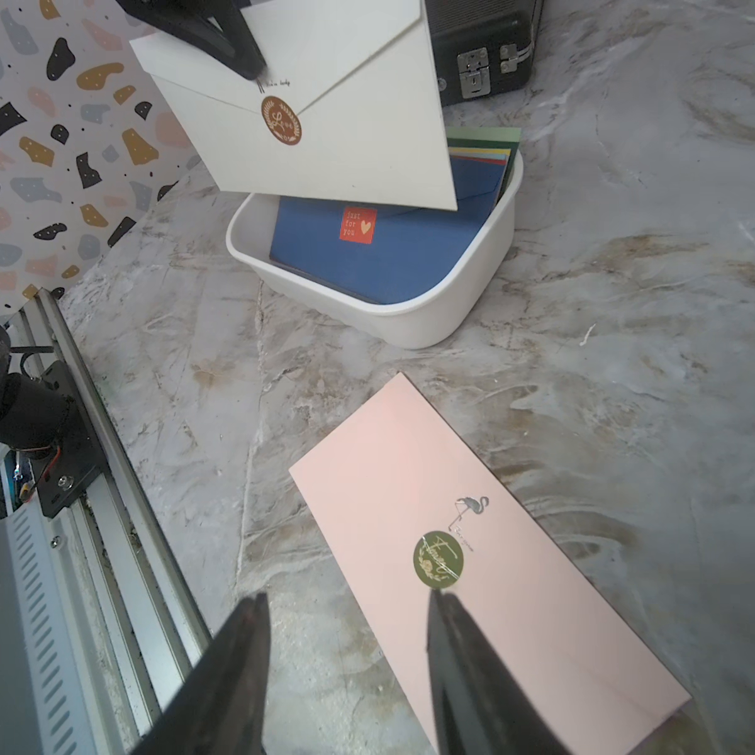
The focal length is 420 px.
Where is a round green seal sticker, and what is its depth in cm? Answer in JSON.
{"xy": [439, 552], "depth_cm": 25.0}
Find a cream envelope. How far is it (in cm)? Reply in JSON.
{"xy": [346, 134], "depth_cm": 25.3}
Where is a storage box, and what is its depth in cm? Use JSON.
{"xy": [414, 323], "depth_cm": 28.3}
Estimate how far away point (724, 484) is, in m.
0.21
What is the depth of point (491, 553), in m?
0.24
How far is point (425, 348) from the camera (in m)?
0.33
